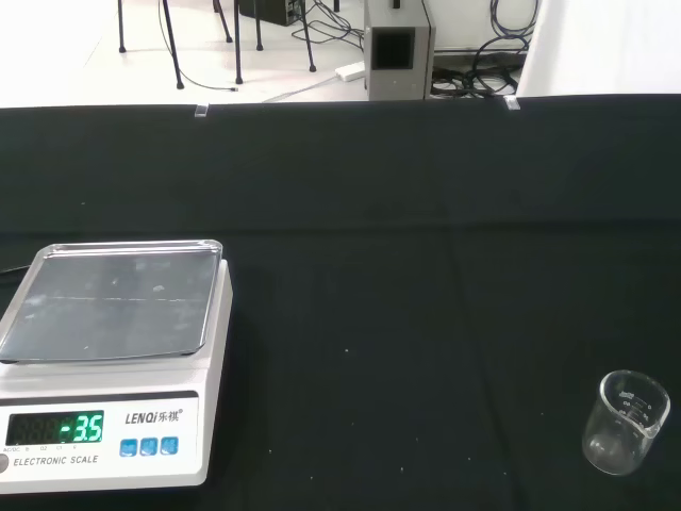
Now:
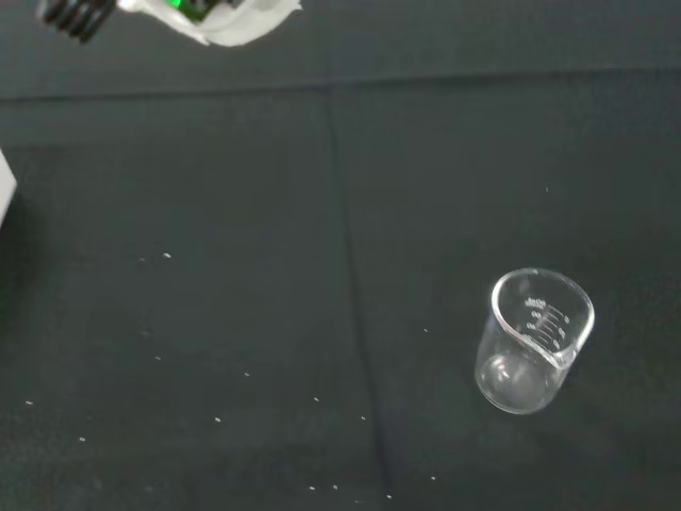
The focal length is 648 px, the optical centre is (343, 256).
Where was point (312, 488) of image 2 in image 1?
out of view
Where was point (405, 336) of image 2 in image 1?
[527, 417]
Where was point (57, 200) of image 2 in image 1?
[264, 307]
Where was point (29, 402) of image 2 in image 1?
[270, 449]
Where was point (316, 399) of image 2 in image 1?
[468, 458]
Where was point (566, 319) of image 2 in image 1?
[649, 407]
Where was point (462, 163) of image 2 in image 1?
[556, 289]
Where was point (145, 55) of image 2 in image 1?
[308, 200]
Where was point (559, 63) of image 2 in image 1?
[624, 213]
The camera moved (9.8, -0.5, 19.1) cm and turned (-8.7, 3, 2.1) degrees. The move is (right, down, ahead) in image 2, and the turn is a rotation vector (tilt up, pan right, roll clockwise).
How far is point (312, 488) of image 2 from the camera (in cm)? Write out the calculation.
Match in image 1: out of view, so can't triangulate
Depth ~ 35.8 cm
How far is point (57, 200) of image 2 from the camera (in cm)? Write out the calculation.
Match in image 1: (264, 307)
Lens distortion: small
Without the rotation = (264, 307) rotated by (8.7, -3, -2.1) degrees = (229, 212)
Parallax in x = 229 - 57 = 172 px
Pixels from centre = 229 - 343 = -114 px
Depth = (focal length * move right - pixels from centre * move ahead) / parallax = (648 * 9.8 - (-114) * 19.1) / 172 = (6350.4 - (-2177.4)) / 172 = 8527.8 / 172 = 49.6 cm
